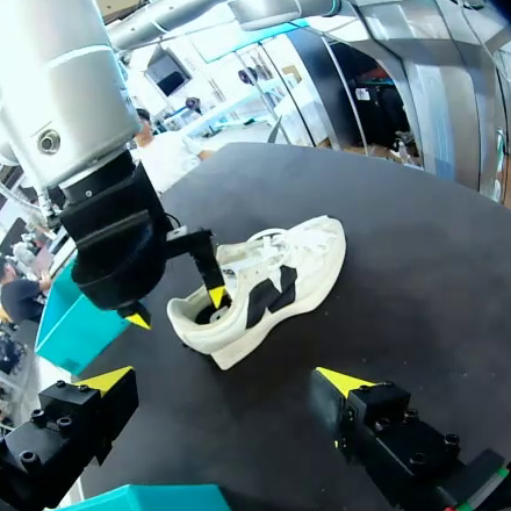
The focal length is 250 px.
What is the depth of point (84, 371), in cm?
54.0
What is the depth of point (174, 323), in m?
0.313
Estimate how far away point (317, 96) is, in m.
1.505
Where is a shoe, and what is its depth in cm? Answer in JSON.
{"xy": [280, 273], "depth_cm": 30.9}
